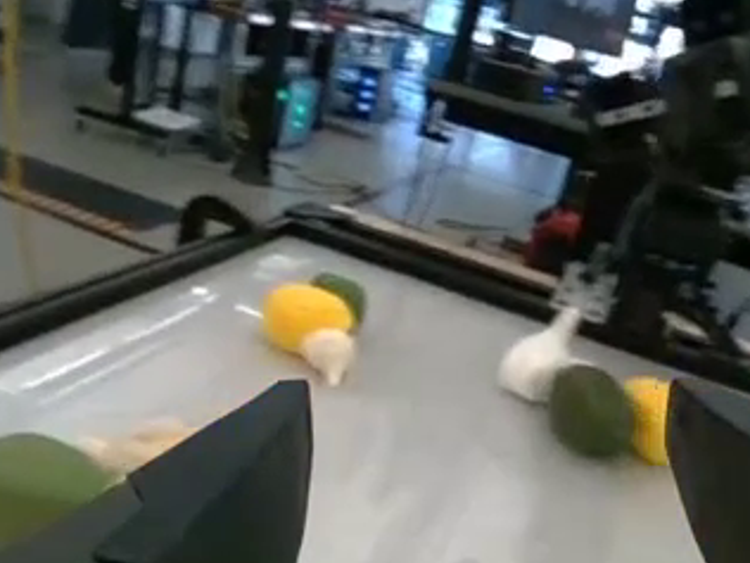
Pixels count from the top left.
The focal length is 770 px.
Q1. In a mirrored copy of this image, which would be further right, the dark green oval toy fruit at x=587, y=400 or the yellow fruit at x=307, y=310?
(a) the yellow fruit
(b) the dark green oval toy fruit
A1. a

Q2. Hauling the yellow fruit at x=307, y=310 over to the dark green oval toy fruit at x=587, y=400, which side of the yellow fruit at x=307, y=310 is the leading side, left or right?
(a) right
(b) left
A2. a

